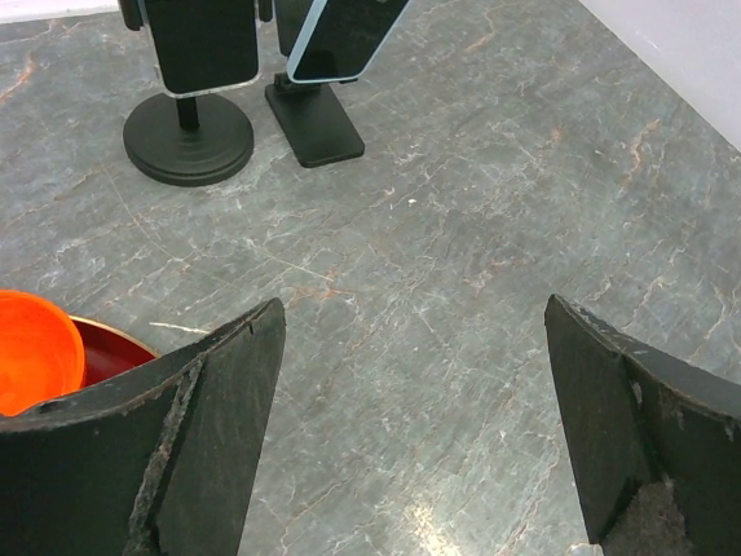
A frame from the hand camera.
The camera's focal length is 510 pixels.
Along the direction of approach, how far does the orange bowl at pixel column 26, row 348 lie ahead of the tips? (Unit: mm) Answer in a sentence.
Moving straight along its axis, the tool tip reaches the level of the orange bowl at pixel column 26, row 348 after 76 mm.

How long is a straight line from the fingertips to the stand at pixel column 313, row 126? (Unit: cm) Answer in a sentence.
Measured at the fingertips, my distance to the stand at pixel column 313, row 126 is 41.1 cm.

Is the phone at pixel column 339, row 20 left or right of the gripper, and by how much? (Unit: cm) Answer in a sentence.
The lateral offset of the phone at pixel column 339, row 20 from the gripper fingertips is 6.0 cm left.

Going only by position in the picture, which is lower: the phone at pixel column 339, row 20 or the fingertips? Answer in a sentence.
In the picture, the fingertips appear lower than the phone at pixel column 339, row 20.

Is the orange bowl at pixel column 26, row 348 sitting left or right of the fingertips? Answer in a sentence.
Aligning the TCP with the orange bowl at pixel column 26, row 348 requires a shift to the left.

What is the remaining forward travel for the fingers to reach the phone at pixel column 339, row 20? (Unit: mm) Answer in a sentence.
Looking down the gripper's axis, the fingertips are behind the phone at pixel column 339, row 20 by 301 mm.

